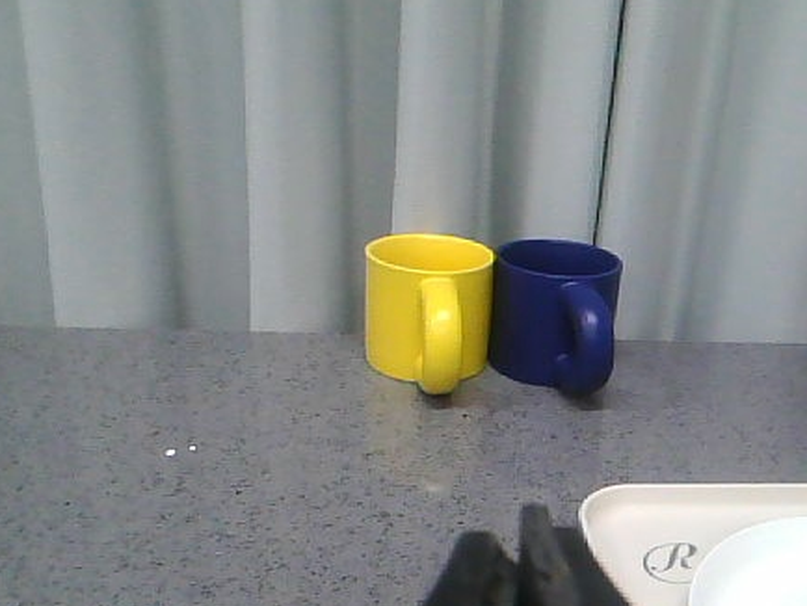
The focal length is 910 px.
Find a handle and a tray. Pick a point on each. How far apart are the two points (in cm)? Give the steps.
Handle: pixel (581, 368), depth ≈ 58.3 cm
Tray: pixel (651, 530), depth ≈ 47.2 cm
Gap in the image plane ≈ 9.0 cm
Depth gap = 58.3 - 47.2 = 11.1 cm
Straight-line distance = √(gap in the image plane² + depth gap²) = √(9.0² + 11.1²) = 14.3 cm
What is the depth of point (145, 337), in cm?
66.4
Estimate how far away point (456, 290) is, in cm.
58.9
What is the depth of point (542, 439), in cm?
55.7
